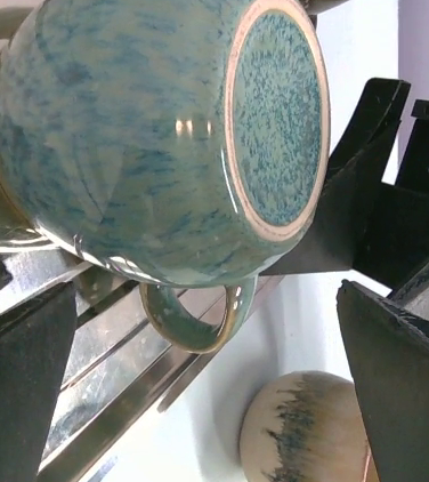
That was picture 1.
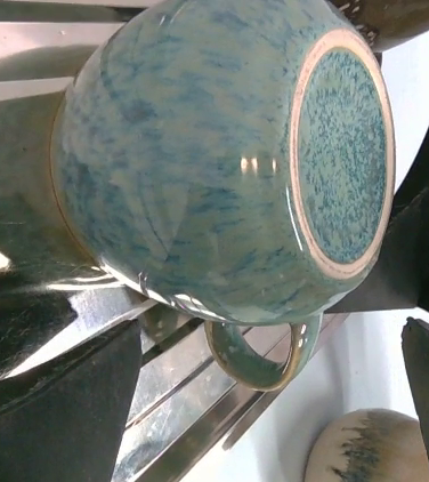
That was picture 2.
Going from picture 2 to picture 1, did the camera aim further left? no
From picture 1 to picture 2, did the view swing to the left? yes
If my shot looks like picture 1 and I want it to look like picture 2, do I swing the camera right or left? left
